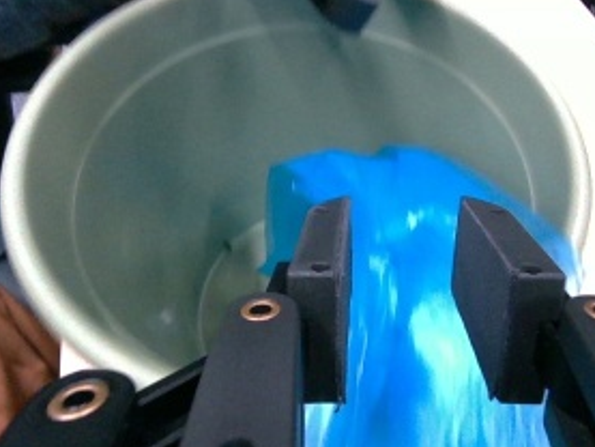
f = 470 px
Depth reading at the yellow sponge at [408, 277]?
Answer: I'd need a view that shows the yellow sponge, and this one doesn't.
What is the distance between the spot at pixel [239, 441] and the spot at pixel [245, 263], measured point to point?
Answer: about 0.320 m
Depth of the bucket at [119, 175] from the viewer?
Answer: about 0.237 m
